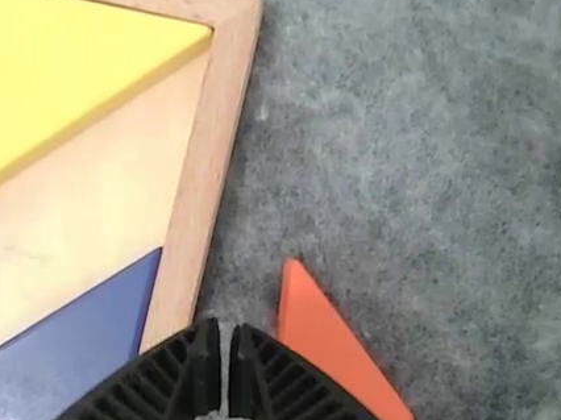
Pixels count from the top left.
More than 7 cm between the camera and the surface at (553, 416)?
yes

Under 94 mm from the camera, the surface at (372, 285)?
no

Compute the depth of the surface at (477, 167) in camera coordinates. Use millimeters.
Depth: 157 mm.

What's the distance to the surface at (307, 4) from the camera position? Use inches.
The camera is 6 in from the surface at (307, 4).

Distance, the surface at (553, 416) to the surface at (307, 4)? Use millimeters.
Estimated: 121 mm.

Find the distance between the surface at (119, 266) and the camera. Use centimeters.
Depth: 15 cm.

